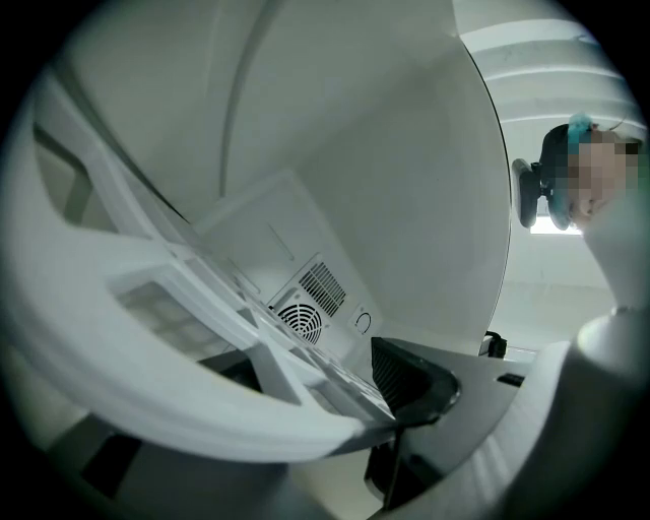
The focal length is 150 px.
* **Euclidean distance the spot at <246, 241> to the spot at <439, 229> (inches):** 7.6
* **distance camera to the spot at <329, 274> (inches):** 8.9
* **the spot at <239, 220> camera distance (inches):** 5.8
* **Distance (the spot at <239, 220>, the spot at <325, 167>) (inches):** 4.3
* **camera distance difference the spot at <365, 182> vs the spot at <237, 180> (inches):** 1.3
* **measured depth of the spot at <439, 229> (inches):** 4.7
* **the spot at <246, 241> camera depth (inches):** 6.1
